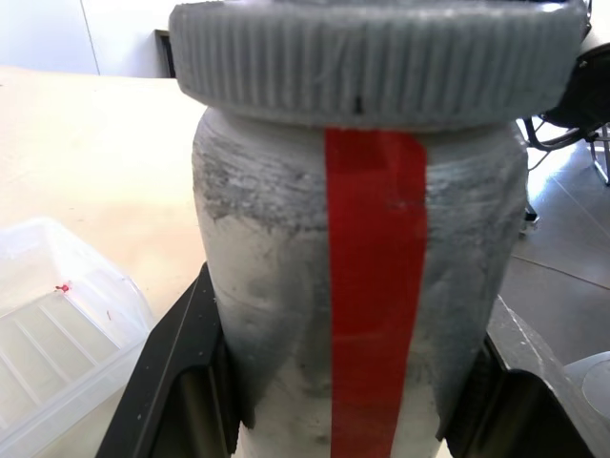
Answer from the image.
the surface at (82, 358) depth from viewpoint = 19 centimeters
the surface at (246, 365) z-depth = 6 centimeters
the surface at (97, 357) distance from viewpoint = 19 centimeters
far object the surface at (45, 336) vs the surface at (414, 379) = the surface at (45, 336)
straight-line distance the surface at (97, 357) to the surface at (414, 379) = 18 centimeters
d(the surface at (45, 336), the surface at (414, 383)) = 21 centimeters
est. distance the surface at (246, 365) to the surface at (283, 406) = 1 centimeter
